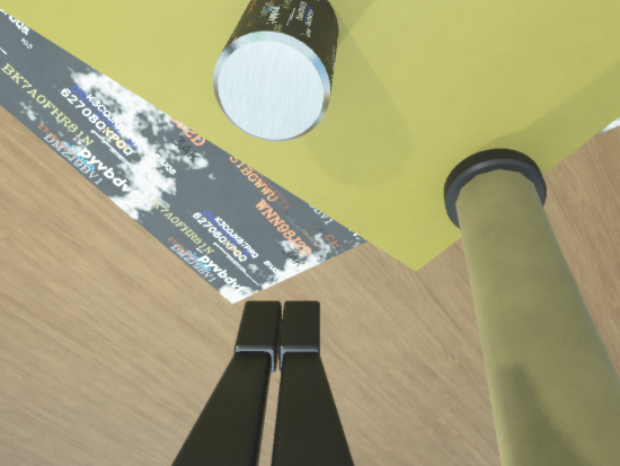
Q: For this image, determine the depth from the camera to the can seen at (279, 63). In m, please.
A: Roughly 0.309 metres.
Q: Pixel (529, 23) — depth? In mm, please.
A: Looks like 384 millimetres.
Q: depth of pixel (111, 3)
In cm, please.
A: Depth: 40.6 centimetres.
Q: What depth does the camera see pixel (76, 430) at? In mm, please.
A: The camera is 2351 millimetres from pixel (76, 430).
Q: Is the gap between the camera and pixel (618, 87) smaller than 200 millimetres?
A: No.
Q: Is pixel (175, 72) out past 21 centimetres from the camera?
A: Yes.
